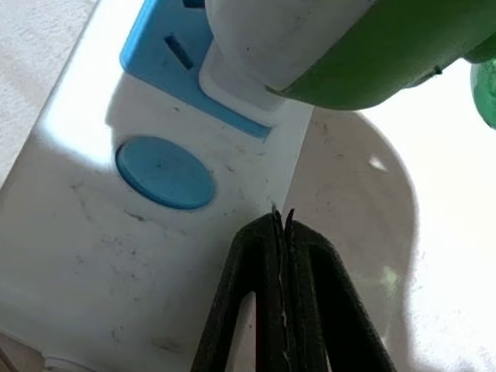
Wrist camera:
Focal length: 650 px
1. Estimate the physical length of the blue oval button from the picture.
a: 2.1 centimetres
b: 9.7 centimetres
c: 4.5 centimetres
a
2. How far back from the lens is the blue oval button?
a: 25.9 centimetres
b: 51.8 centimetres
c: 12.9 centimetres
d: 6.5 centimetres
c
